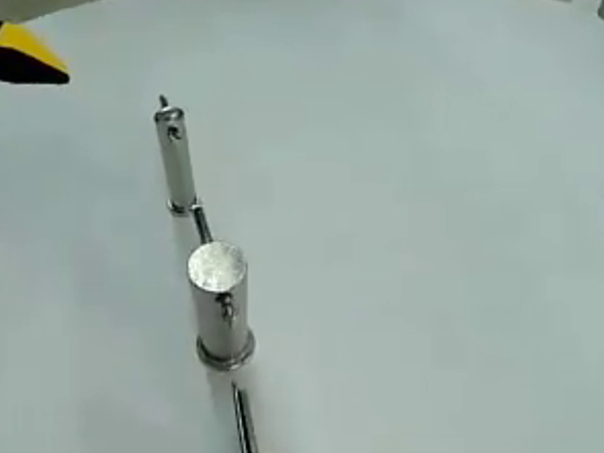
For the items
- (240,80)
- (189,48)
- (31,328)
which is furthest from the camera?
(189,48)

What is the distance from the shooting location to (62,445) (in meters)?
0.14

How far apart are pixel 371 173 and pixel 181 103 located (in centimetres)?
14.2

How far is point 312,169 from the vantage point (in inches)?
10.35

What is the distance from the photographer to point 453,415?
0.18 m

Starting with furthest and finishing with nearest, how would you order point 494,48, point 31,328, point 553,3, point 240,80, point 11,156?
point 553,3 > point 494,48 > point 240,80 > point 11,156 > point 31,328

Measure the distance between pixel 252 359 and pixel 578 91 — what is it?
0.46 metres

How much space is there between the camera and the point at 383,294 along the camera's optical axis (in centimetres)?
21.2

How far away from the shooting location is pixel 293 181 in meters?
0.25

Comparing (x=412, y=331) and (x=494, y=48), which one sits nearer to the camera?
(x=412, y=331)

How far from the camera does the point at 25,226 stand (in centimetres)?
21.5

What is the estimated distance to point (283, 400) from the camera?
0.567 feet

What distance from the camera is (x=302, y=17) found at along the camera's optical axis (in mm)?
408

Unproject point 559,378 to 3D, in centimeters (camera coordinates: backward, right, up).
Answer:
(-19.2, 14.1, -7.4)

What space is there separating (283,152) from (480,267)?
0.446 ft

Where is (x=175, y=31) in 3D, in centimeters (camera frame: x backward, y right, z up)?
(-37.1, -11.2, 18.8)

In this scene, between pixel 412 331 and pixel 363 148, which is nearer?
pixel 412 331

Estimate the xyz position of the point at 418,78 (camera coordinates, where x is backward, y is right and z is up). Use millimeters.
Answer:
(-351, 103, 127)

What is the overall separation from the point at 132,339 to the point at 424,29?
41.9 cm

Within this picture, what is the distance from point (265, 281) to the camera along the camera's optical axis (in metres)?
0.21

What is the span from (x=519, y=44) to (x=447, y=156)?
0.30 meters

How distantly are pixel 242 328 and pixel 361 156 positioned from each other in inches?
6.14
